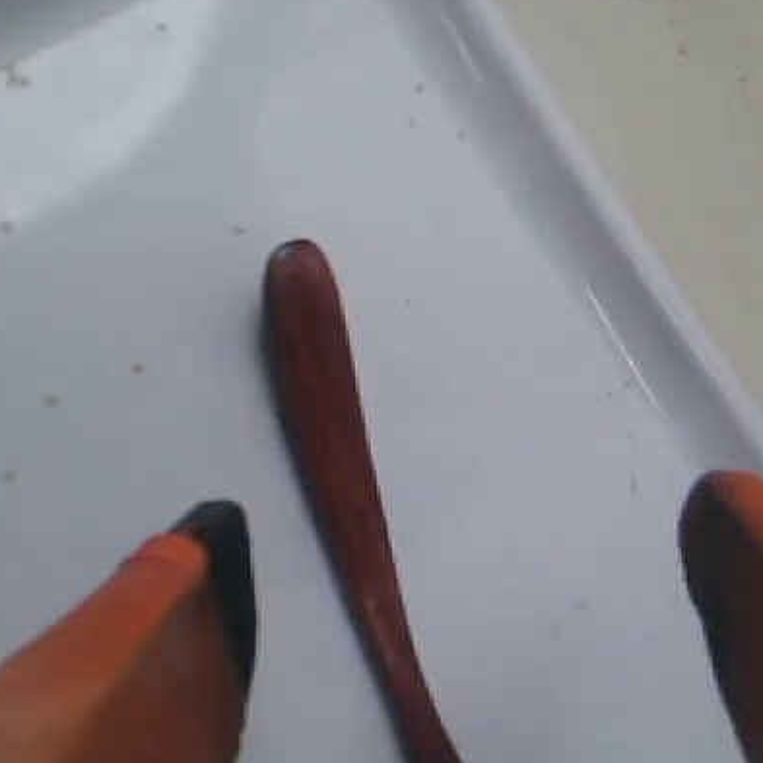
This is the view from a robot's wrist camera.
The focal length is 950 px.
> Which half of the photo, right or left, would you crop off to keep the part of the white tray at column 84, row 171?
right
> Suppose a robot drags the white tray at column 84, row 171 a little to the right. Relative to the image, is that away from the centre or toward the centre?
toward the centre
